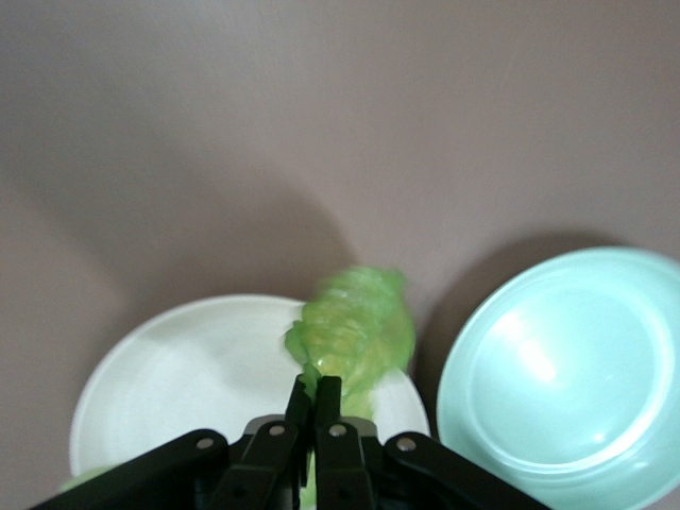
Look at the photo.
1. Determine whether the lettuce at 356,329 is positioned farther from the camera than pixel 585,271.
nope
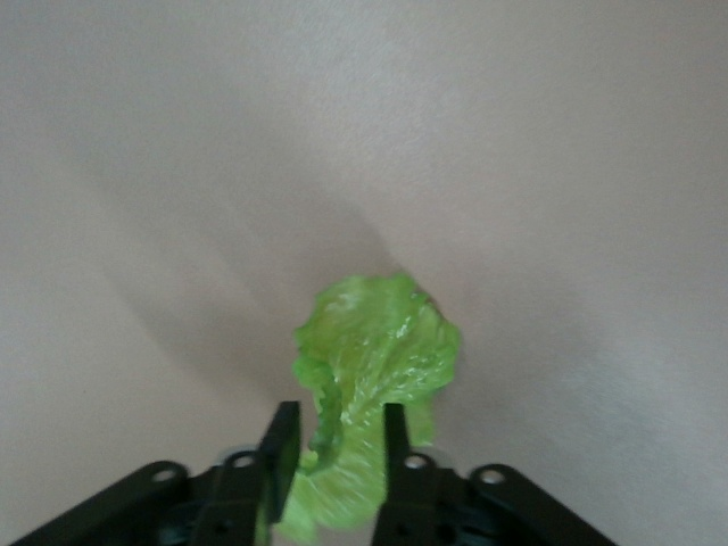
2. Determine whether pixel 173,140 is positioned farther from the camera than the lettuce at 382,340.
yep
